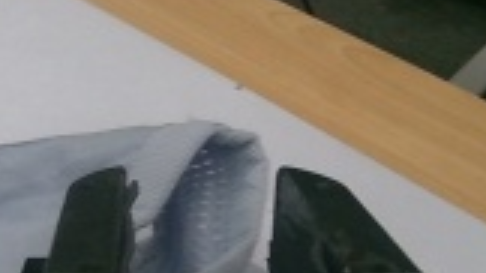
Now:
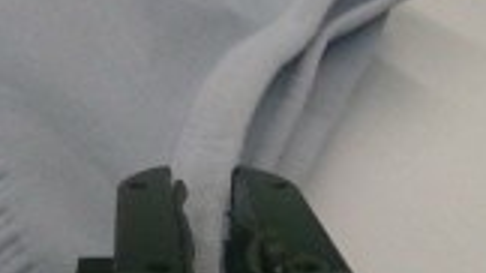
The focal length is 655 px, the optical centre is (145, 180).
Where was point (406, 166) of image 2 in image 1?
out of view
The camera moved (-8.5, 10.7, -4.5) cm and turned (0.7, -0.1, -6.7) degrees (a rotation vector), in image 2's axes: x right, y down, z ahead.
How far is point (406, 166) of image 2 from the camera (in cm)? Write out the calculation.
Same point in image 1: out of view, so can't triangulate
Depth ≈ 21.5 cm
